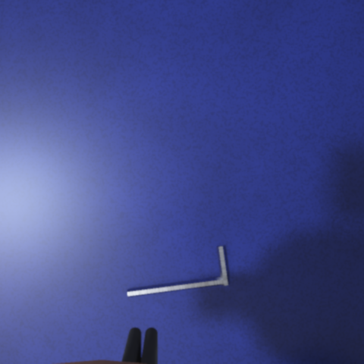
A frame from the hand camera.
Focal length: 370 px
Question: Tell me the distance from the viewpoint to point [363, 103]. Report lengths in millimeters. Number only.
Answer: 221

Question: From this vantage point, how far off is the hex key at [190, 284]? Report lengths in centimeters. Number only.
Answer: 21.2

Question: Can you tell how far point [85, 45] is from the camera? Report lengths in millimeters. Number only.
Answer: 219

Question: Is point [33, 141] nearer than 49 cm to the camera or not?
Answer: Yes

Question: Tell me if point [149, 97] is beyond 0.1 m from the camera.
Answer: Yes

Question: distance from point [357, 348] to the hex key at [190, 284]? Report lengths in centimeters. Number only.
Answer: 10.1

